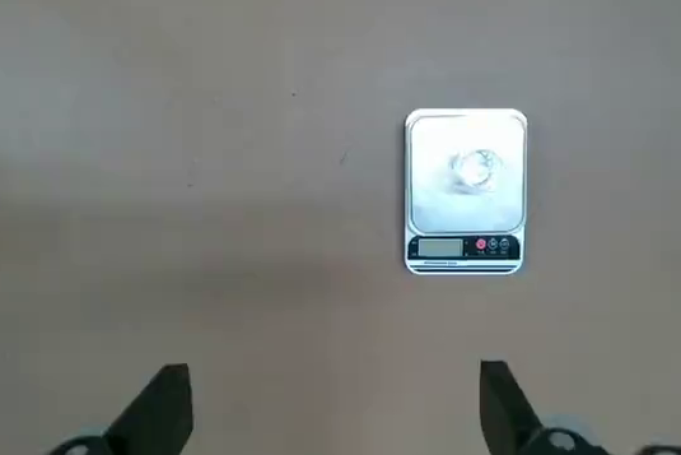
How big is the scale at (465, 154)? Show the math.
Physical span ~ 20.0 cm
Edge pixels: (465, 110), (465, 273)
Span in the image = 273 - 110 = 163 px
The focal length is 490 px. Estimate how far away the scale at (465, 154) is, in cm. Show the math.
Distance from the camera = focal length * physical span / span in the image = 490 * 20.0 / 163 = 60.1 cm
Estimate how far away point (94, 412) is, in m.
0.653
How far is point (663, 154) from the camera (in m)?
0.613
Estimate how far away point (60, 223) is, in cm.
62.9
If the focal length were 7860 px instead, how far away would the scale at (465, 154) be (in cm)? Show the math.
Distance from the camera = focal length * physical span / span in the image = 7860 * 20.0 / 163 = 964.4 cm
